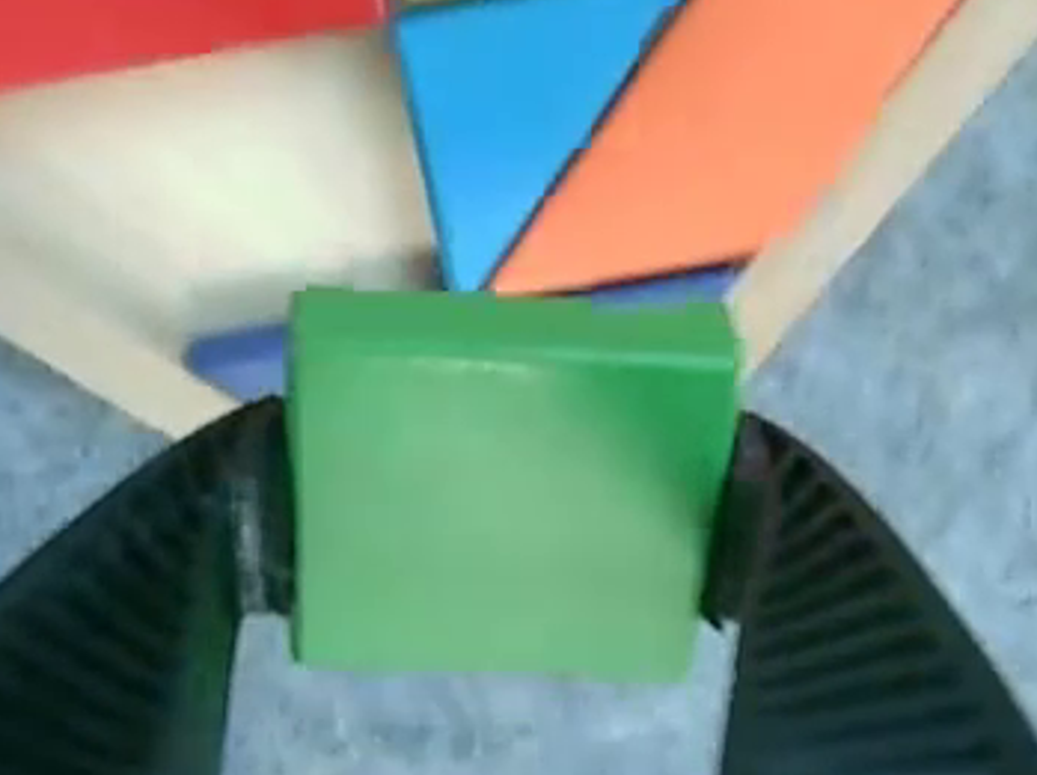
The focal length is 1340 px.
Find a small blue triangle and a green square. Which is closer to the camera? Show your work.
Small blue triangle: pixel (515, 69), depth ≈ 15.2 cm
Green square: pixel (509, 461), depth ≈ 11.0 cm
Comparison: 11.0 < 15.2
Closer: green square
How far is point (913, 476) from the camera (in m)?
0.179
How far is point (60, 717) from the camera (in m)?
0.087
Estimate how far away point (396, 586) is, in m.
0.116
